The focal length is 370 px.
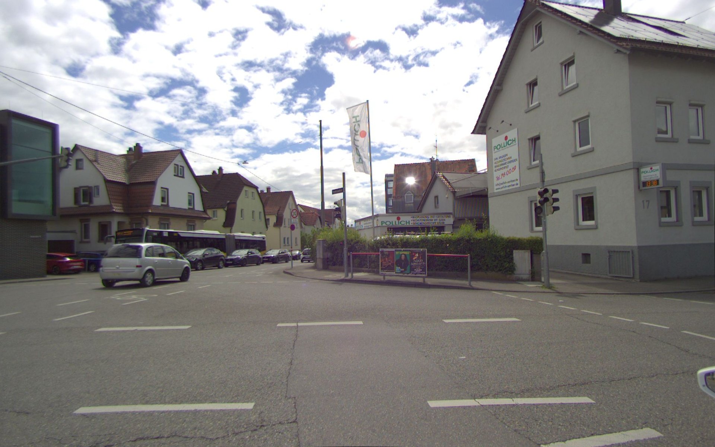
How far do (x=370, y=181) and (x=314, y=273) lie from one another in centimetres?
1137

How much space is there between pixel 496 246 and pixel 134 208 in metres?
30.7

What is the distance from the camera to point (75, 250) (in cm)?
3163

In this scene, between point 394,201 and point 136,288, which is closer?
point 136,288

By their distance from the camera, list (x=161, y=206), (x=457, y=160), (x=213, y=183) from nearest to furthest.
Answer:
1. (x=161, y=206)
2. (x=213, y=183)
3. (x=457, y=160)

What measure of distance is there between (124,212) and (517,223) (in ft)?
103

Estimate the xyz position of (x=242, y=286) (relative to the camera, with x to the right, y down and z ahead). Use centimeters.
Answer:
(-391, 191, 1215)

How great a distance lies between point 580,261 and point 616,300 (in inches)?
296

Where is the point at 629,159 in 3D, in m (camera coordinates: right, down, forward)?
(9.98, -2.38, 13.59)

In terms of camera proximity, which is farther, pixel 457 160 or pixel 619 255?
pixel 457 160

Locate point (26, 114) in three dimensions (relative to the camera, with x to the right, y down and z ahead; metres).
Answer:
(-20.79, -6.68, 22.83)

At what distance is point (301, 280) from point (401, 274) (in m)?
3.80

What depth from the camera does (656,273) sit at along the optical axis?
45.0 ft

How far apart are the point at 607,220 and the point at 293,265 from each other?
16011 mm

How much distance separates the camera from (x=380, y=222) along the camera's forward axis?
25389 mm

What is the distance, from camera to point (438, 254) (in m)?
14.4

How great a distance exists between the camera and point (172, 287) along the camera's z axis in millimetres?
12066

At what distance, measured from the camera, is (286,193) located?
208ft

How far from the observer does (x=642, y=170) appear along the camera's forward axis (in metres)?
13.3

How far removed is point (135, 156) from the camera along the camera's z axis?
35927 mm

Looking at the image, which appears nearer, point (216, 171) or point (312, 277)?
point (312, 277)

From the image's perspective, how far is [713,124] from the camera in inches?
582

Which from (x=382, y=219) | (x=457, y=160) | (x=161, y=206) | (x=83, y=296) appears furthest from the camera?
(x=457, y=160)
